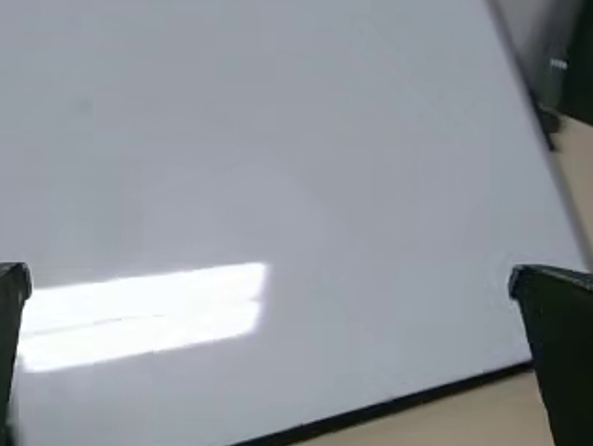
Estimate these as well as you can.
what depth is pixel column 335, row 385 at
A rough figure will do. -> 9 in
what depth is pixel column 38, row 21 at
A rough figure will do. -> 9 in
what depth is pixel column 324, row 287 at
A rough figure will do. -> 10 in
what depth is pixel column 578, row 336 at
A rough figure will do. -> 4 in
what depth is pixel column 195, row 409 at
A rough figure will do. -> 8 in
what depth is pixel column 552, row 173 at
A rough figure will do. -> 14 in
